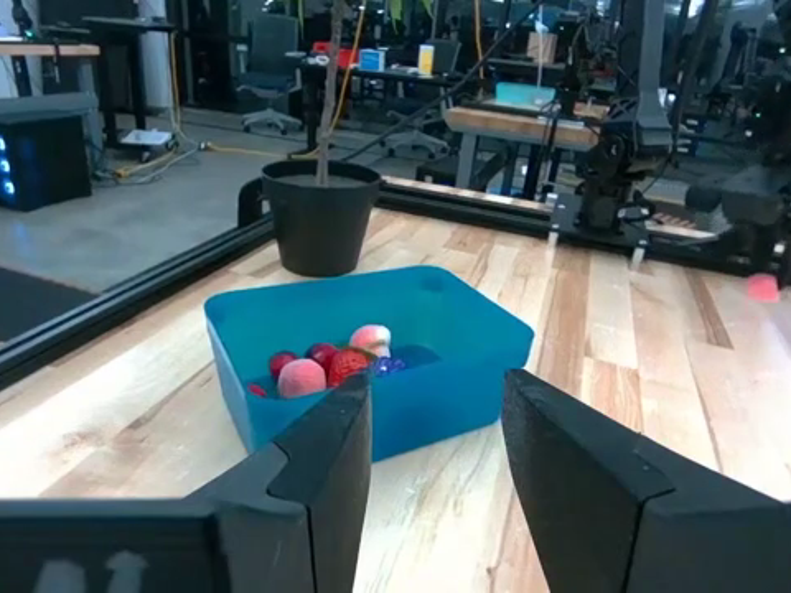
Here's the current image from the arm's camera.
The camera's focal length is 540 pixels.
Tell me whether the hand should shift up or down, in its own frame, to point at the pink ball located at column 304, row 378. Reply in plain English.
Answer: To aim directly at the pink ball located at column 304, row 378, the end effector must shift, in its own frame, down.
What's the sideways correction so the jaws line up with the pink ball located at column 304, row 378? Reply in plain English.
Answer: Looks like 6.3cm to the left.
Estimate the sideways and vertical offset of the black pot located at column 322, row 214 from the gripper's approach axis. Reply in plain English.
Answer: Move the gripper 7.2cm to the left and 4.1cm down.
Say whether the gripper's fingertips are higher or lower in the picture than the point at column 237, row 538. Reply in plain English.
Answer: The gripper's fingertips are higher in the picture.
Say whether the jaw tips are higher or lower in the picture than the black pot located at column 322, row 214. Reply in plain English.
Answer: The jaw tips are lower in the picture.
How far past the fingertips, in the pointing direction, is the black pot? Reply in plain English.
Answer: About 41.5cm along the axis.
